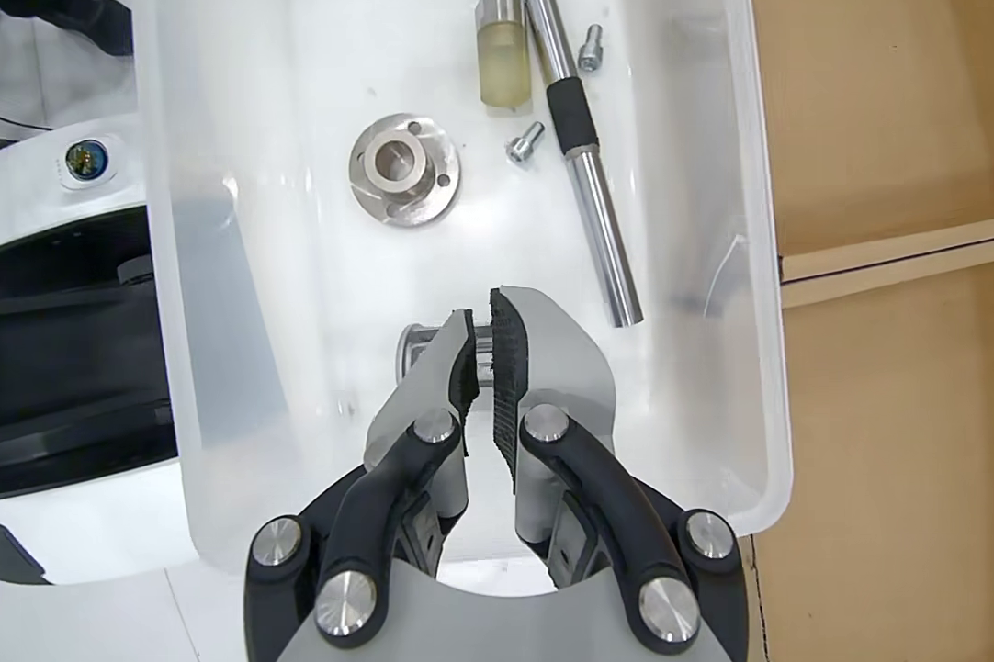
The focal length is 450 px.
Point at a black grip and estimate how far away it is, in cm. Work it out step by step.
Pixel: (565, 96)
Opposite edges: (561, 79), (580, 146)
Apparent size = √((580 - 561)² + (146 - 79)²) = 70 px
Real size ≈ 3.4 cm
Distance from the camera = focal length × real size / apparent size = 450 × 3.4 / 70 = 21.9 cm
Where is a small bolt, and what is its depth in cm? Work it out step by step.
Pixel: (590, 56)
Opposite edges: (588, 72), (595, 24)
Apparent size = √((595 - 588)² + (72 - 24)²) = 49 px
Real size ≈ 2.5 cm
Distance from the camera = focal length × real size / apparent size = 450 × 2.5 / 49 = 23.0 cm
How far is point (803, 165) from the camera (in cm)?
23.6
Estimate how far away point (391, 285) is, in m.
0.239
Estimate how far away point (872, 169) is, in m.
0.237
